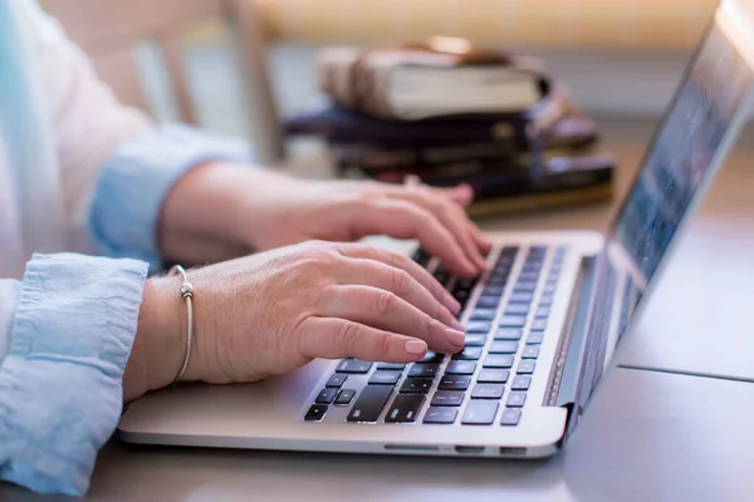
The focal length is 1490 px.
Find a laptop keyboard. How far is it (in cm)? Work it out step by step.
Position in the image: (463, 372)
Opposite edges: (304, 419), (563, 256)
Size in the image = sqrt((563 - 304)^2 + (419 - 256)^2) = 306 px
Actual size ≈ 16.8 cm
Depth = focal length * actual size / size in the image = 1490 * 16.8 / 306 = 81.8 cm
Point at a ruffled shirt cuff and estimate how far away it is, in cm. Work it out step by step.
Position in the image: (148, 187)
Opposite edges: (94, 247), (201, 133)
Size in the image = sqrt((201 - 94)^2 + (247 - 133)^2) = 156 px
Actual size ≈ 11.4 cm
Depth = focal length * actual size / size in the image = 1490 * 11.4 / 156 = 108.9 cm
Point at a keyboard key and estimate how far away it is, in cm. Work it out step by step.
Position in the image: (370, 403)
Opposite edges: (348, 421), (387, 385)
Size in the image = sqrt((387 - 348)^2 + (421 - 385)^2) = 53 px
Actual size ≈ 2.8 cm
Depth = focal length * actual size / size in the image = 1490 * 2.8 / 53 = 78.7 cm
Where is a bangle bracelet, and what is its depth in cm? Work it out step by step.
Position in the image: (190, 309)
Opposite edges: (181, 266), (182, 377)
Size in the image = sqrt((182 - 181)^2 + (377 - 266)^2) = 111 px
Actual size ≈ 6.2 cm
Depth = focal length * actual size / size in the image = 1490 * 6.2 / 111 = 83.2 cm
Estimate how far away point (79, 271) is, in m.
0.81
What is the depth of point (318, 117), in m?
1.29
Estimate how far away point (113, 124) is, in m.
1.15
